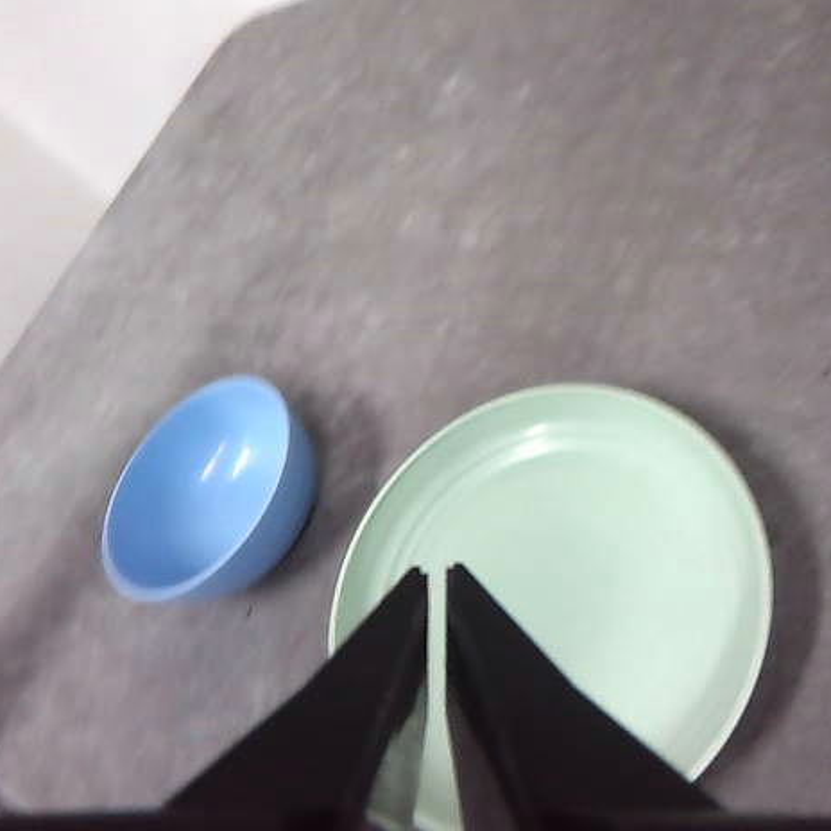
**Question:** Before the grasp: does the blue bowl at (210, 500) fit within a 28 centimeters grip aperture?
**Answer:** Yes.

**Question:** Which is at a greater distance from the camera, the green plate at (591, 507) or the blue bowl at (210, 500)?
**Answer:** The blue bowl.

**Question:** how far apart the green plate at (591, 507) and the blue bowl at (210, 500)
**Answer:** 25.5 centimeters.

